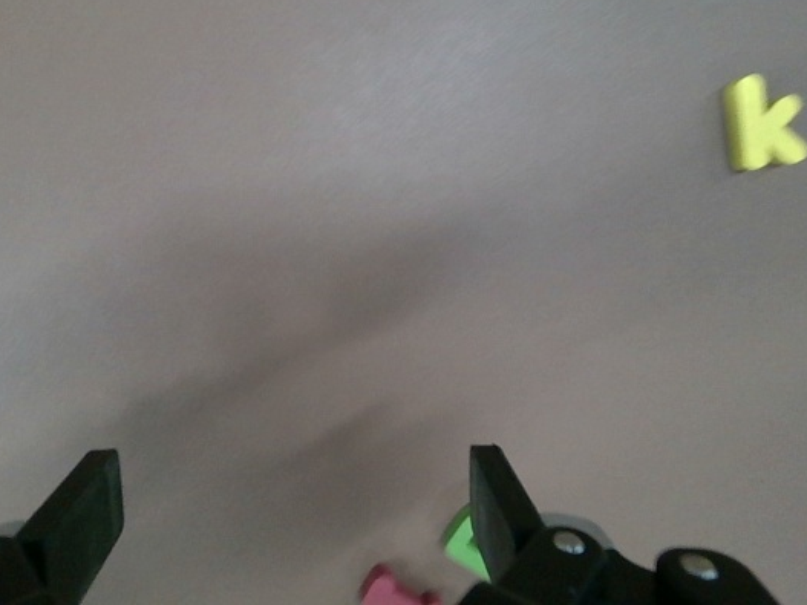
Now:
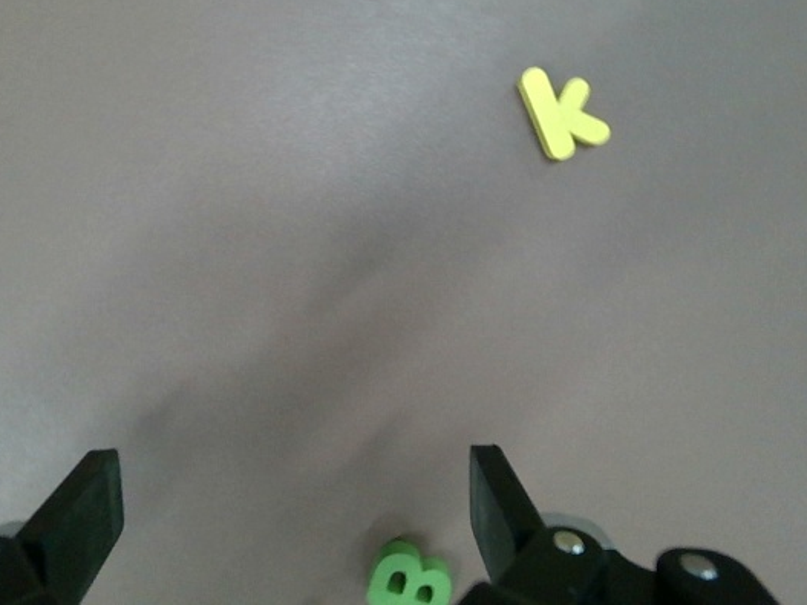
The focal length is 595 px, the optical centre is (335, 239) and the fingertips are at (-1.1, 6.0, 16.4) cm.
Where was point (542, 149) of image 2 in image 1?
[730, 159]
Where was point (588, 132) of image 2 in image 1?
[785, 149]
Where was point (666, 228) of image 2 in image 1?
out of view
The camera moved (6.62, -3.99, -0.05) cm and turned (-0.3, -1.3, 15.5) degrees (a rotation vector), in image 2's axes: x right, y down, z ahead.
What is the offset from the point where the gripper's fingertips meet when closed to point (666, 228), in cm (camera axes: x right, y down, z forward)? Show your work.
Match in image 1: out of view, so can't triangulate
Estimated depth ≈ 21.7 cm
Right of the camera = (x − centre x) × depth ÷ focal length = (666 − 335) × 21.7 ÷ 595 = 12.1 cm
Down from the camera = (y − centre y) × depth ÷ focal length = (228 − 239) × 21.7 ÷ 595 = -0.4 cm
Offset = (right, down, depth) − fingertips = (12.1, -0.4, 21.7) − (-1.1, 6.0, 16.4) = (13.2, -6.4, 5.3) cm
Would closing now pinch that exact spot? no
